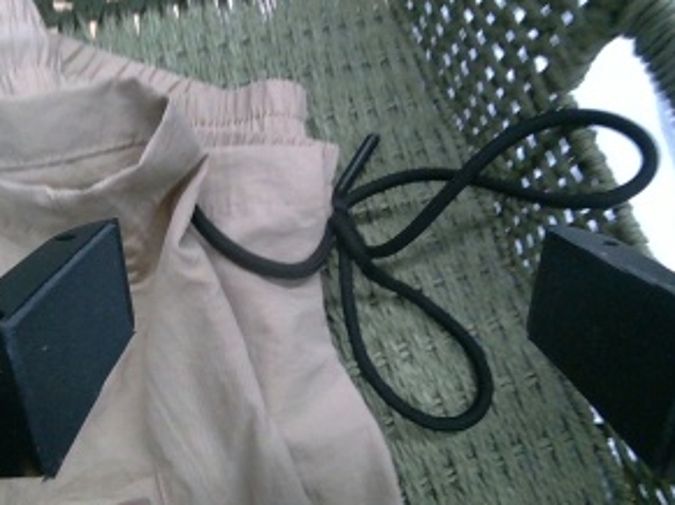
<question>From the beige garment at (198, 323), how far is point (379, 188)? Roughly is fine. Don't use digits.</question>
<answer>nine centimetres</answer>
<question>From point (467, 309), how far is point (437, 425)? Roughly is fine. Don't use digits.</question>
<answer>five centimetres</answer>
<question>From point (309, 388), how far is point (337, 327)? Roughly is fine. Don't use digits.</question>
<answer>five centimetres</answer>
<question>From point (390, 158), how far is point (267, 207)? Roughly is fine. Don't use digits.</question>
<answer>nine centimetres</answer>
<question>Camera distance of the beige garment at (198, 323)? Roughly is fine. Don't use digits.</question>
<answer>fifteen centimetres</answer>
<question>Can you tell me whether point (390, 158) or point (437, 425) is closer to the camera?</question>
<answer>point (437, 425)</answer>
<question>At what distance from the camera does point (467, 309) appear? Roughly is fine. Don't use digits.</question>
<answer>twenty-two centimetres</answer>
<question>Quick one: point (267, 207) or point (379, 188), which is farther out from the camera?</question>
<answer>point (379, 188)</answer>
